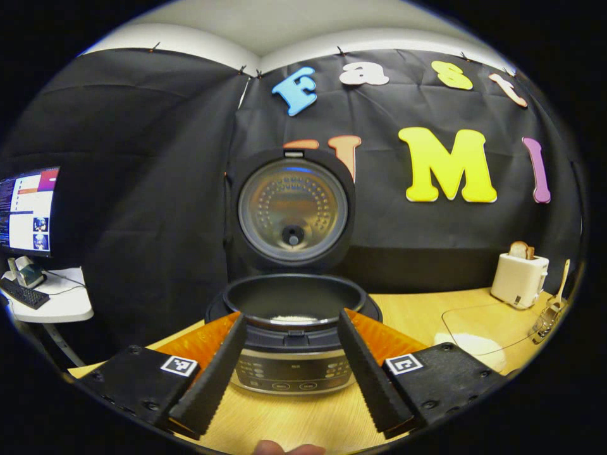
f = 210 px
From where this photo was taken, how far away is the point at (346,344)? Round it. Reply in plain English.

Somewhere near 0.11m.

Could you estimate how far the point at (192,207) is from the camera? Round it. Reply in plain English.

Approximately 0.71m.

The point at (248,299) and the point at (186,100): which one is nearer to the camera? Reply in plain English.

Should be the point at (248,299).

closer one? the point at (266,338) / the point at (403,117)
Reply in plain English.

It looks like the point at (266,338) is nearer.

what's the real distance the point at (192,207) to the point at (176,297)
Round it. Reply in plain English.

Roughly 0.42m.

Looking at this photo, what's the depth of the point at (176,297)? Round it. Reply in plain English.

That's 0.64m.

